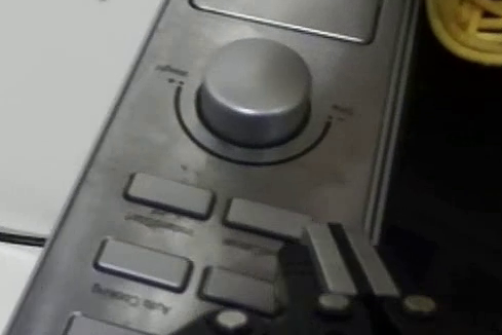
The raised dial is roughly 0.031 metres across.
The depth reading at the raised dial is 0.195 metres.
